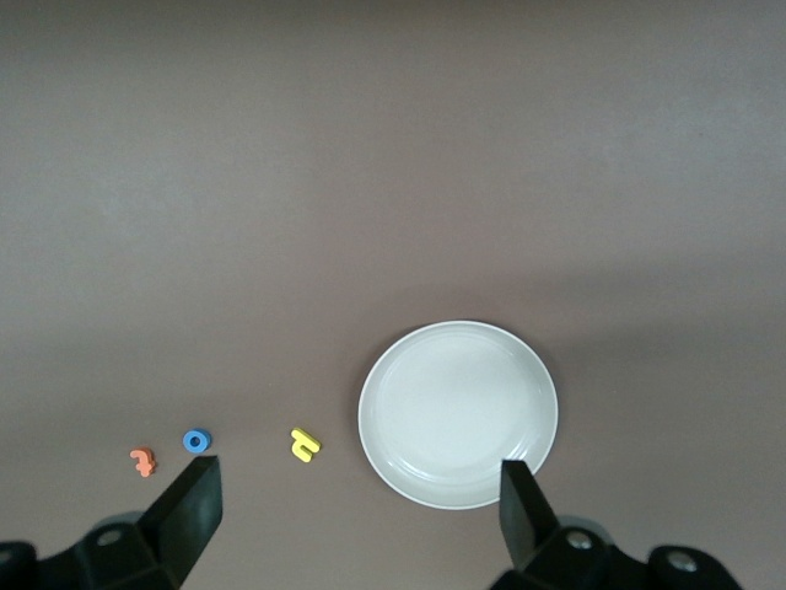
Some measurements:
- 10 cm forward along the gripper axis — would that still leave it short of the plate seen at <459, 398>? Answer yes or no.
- Yes.
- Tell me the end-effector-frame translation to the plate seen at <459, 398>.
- Right 7.9 cm / down 8.2 cm / forward 31.6 cm.
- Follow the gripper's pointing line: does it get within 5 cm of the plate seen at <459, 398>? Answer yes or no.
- No.
